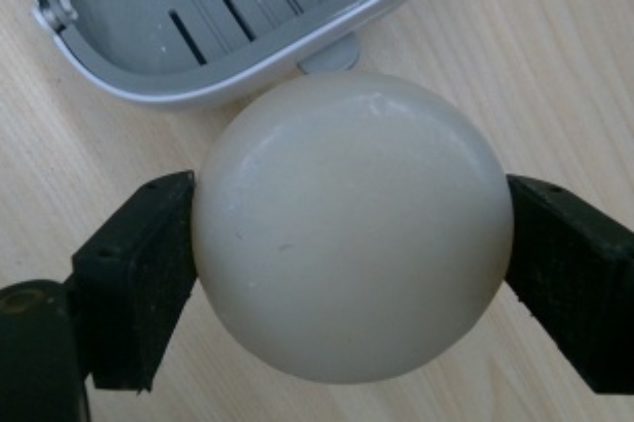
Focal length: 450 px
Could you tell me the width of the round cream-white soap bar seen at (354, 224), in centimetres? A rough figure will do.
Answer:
6 centimetres
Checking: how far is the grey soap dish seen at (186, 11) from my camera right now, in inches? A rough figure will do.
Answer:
6 inches
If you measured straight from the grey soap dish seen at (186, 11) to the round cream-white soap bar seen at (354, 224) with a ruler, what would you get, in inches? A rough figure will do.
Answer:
4 inches
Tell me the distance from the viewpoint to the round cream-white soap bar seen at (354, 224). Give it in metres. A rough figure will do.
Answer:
0.08 metres
